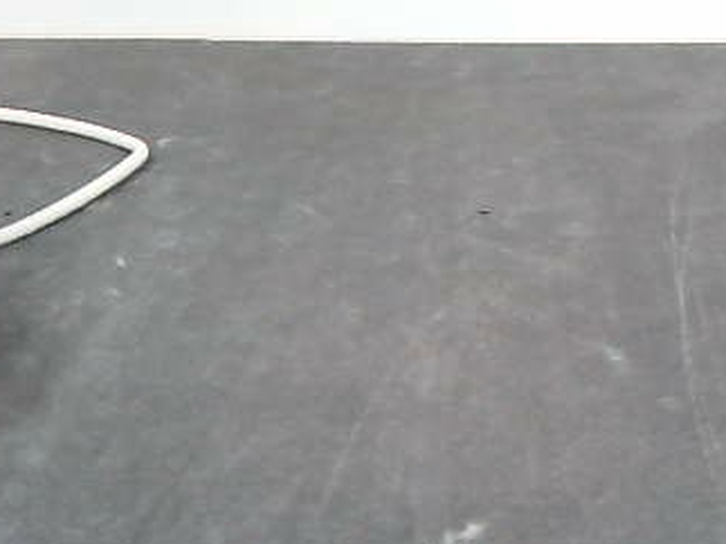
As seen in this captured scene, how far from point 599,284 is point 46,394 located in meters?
0.225

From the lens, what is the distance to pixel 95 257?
1.511 ft

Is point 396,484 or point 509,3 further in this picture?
point 509,3

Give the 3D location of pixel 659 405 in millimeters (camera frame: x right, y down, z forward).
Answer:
(106, 47, 352)

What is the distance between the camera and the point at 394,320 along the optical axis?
40.8 cm

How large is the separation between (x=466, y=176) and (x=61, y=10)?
1.180 ft

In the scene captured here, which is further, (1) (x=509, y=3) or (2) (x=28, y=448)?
(1) (x=509, y=3)

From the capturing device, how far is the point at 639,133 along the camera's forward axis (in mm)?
584

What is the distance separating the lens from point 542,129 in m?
0.592

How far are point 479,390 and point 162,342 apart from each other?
0.124 meters

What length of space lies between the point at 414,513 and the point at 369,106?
36.7 centimetres

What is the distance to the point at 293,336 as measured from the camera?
15.72 inches

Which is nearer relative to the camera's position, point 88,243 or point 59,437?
point 59,437

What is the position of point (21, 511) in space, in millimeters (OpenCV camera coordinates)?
(-103, 73, 313)

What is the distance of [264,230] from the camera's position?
481 mm

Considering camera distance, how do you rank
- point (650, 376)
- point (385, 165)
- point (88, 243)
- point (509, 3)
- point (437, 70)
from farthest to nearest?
point (509, 3), point (437, 70), point (385, 165), point (88, 243), point (650, 376)

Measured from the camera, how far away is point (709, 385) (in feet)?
1.188

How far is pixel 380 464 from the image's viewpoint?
0.328 m

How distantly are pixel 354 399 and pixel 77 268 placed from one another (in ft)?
0.513

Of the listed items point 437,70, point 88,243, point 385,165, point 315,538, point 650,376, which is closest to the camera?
point 315,538

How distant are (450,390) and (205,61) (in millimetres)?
406

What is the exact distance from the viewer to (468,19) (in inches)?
29.05

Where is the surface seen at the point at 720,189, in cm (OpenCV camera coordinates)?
(18.4, -4.3, 51.5)
